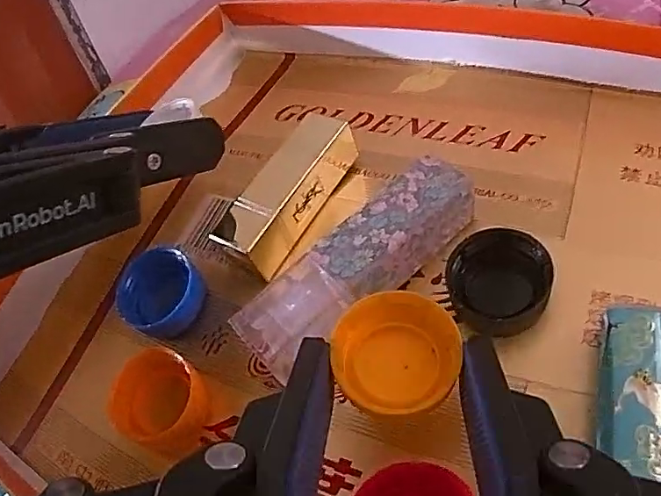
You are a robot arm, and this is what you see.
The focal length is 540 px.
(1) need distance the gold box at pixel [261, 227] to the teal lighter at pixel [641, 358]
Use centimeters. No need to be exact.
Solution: Just about 12 centimeters.
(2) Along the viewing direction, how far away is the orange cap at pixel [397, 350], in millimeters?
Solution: The orange cap at pixel [397, 350] sits about 123 millimeters away.
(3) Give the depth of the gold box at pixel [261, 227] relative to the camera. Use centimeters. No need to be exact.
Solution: 16 centimeters from the camera.
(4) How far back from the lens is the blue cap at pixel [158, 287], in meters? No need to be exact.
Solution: 0.17 meters, roughly.
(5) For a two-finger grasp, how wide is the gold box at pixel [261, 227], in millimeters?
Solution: About 24 millimeters.
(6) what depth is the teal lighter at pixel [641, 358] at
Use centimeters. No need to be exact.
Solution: Roughly 12 centimeters.
